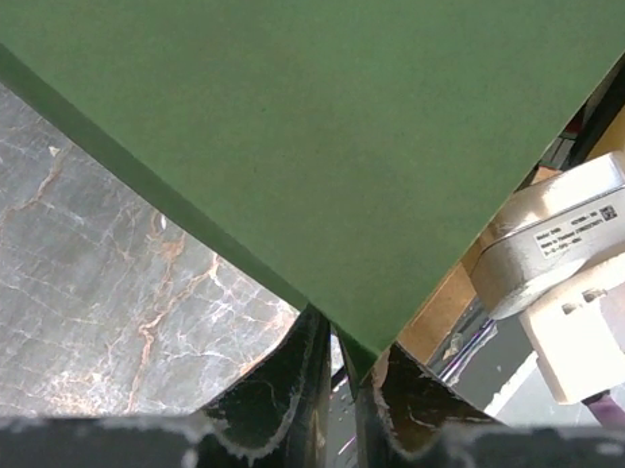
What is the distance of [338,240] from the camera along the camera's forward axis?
0.085 meters

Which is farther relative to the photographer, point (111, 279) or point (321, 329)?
point (111, 279)

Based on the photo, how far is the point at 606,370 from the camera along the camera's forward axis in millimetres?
156

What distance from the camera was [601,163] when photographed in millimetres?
134

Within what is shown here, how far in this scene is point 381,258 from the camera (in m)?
0.085

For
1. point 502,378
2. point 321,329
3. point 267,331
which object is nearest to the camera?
point 321,329

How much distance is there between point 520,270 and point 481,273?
0.048ft

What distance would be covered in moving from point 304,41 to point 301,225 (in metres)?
0.029

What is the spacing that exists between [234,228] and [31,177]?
0.243 meters

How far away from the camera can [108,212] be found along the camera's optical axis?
1.023ft

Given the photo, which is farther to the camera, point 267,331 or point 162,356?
point 267,331

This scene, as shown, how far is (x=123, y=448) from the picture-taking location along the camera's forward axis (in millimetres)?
33

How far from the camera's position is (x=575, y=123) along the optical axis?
0.172m

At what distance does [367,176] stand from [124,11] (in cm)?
4.4

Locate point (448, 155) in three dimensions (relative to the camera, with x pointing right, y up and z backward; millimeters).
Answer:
(21, 12, -87)

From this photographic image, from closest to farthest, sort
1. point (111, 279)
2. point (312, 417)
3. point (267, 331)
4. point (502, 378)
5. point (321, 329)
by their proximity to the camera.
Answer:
point (312, 417), point (321, 329), point (111, 279), point (267, 331), point (502, 378)

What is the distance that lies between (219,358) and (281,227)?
27.7 centimetres

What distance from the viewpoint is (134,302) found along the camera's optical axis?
1.061ft

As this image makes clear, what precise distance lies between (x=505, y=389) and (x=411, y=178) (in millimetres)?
415

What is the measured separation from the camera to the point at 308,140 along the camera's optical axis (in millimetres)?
87

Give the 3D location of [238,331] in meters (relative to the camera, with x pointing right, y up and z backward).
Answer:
(-0.044, -0.058, -0.352)

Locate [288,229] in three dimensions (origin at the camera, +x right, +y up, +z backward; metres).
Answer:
(-0.003, 0.001, -0.086)

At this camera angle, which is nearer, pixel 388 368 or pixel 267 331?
pixel 388 368
